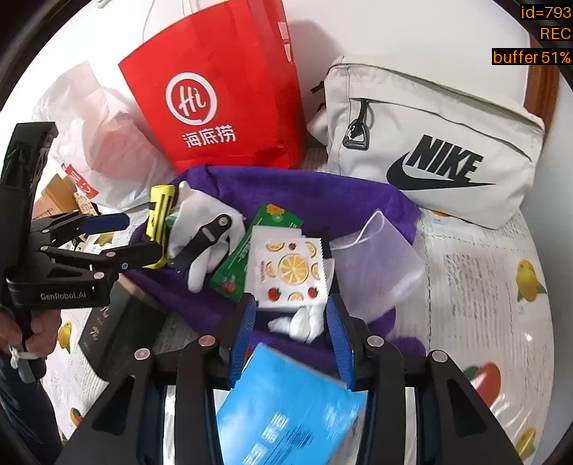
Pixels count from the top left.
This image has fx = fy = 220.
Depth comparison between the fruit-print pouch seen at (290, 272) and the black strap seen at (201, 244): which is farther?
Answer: black strap
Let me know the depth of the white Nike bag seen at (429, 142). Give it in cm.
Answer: 18.9
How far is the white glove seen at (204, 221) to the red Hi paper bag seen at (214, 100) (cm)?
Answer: 15.7
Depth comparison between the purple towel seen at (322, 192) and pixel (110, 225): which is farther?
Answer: purple towel seen at (322, 192)
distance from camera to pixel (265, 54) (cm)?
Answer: 17.5
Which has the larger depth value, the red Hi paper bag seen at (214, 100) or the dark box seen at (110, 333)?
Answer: red Hi paper bag
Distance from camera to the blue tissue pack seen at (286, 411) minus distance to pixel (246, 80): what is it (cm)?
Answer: -8.5
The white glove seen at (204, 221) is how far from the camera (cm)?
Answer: 24.7
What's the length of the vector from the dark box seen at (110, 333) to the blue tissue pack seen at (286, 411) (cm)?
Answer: 19.0
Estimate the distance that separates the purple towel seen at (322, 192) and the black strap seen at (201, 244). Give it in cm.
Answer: 16.0
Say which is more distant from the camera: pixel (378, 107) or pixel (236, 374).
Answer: pixel (378, 107)
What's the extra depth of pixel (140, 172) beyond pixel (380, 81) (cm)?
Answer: 13.0
